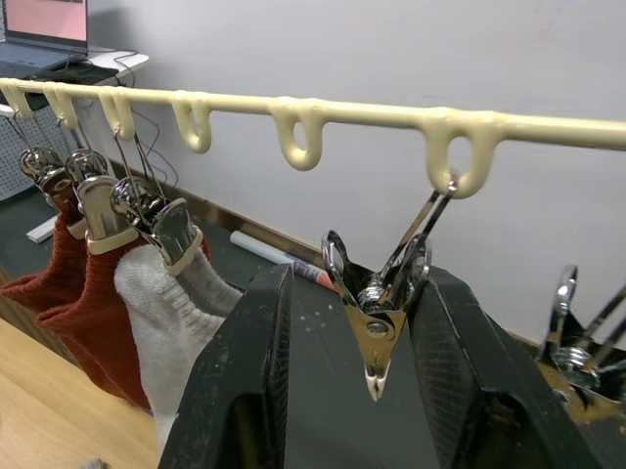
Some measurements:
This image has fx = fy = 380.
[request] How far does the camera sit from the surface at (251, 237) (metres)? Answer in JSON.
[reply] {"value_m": 1.317}
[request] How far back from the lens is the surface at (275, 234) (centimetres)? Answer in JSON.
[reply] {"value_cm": 127.2}
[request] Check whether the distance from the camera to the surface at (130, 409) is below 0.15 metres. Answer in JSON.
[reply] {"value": false}
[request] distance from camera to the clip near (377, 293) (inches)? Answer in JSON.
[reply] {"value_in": 3.4}
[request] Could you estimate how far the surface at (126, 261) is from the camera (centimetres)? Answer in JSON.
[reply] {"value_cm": 16.5}
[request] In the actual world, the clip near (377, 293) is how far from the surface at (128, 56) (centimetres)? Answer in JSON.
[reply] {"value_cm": 114.5}
